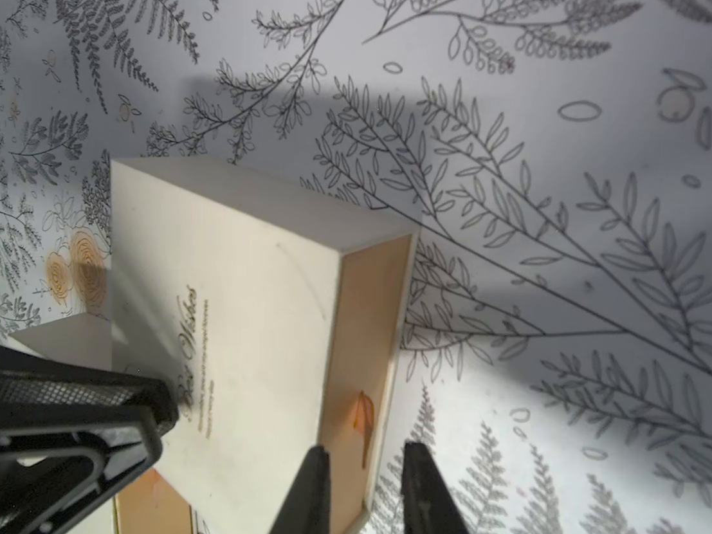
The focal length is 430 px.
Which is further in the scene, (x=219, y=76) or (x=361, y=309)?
(x=219, y=76)

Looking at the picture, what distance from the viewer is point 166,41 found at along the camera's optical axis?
16.4cm

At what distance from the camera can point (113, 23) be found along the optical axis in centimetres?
18.3

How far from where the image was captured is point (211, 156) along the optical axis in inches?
6.31

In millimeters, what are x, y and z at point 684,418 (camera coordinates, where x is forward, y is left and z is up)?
(91, -67, -29)

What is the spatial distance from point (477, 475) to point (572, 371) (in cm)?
4.0

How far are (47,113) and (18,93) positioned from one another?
40 mm

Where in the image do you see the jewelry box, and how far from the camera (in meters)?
[247,301], 0.109 meters

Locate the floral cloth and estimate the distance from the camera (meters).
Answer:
(608,169), 0.089 meters

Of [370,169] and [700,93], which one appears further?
[370,169]

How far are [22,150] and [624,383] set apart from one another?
325 millimetres

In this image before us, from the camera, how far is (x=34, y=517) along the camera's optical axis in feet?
0.383

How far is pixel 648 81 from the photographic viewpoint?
0.082 metres

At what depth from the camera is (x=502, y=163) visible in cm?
10.1

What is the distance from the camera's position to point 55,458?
0.404 feet

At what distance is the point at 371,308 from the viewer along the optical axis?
108 mm

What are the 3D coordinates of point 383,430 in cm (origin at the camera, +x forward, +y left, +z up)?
(13.7, -0.9, -4.5)

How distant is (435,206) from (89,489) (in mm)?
116

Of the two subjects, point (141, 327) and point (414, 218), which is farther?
point (141, 327)
